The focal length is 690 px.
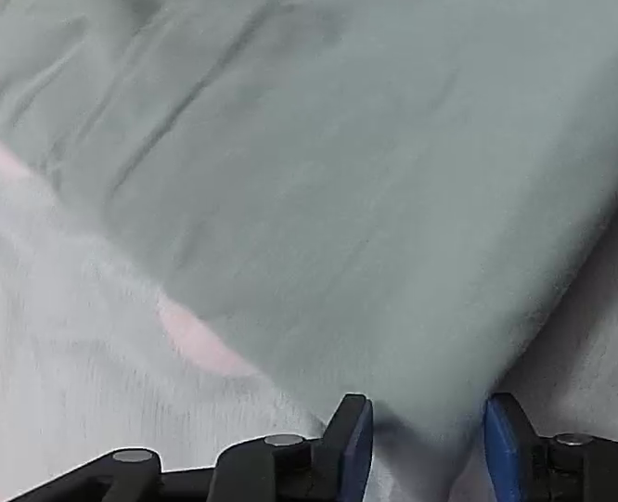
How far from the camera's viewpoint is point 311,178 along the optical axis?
22.6 centimetres

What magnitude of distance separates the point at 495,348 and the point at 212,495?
3.93 inches

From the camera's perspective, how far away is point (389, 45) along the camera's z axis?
0.769ft

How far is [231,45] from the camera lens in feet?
0.843

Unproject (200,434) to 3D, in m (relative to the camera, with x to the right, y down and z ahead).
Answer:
(-0.038, 0.061, 0.226)

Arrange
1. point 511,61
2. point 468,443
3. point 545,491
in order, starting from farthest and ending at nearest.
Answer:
point 511,61 > point 468,443 > point 545,491

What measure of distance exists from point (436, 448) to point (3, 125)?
241mm

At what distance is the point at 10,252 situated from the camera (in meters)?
0.293

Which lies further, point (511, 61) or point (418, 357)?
point (511, 61)

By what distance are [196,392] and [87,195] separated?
8.9 cm

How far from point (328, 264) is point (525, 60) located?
0.295 feet

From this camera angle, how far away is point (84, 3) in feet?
0.975

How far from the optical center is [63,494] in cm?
8.7

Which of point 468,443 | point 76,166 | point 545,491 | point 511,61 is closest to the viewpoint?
point 545,491

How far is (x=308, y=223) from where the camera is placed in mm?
220

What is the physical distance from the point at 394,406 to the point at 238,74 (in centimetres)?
13.9

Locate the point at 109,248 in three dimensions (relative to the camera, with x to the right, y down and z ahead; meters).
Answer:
(-0.080, -0.001, 0.268)

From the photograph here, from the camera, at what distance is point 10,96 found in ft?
0.975

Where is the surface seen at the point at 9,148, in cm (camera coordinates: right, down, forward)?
(-13.7, -4.5, 29.1)

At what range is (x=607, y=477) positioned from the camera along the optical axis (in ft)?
0.280

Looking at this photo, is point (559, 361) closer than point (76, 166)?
Yes

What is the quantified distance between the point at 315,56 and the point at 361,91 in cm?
2.6

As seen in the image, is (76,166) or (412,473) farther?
(76,166)
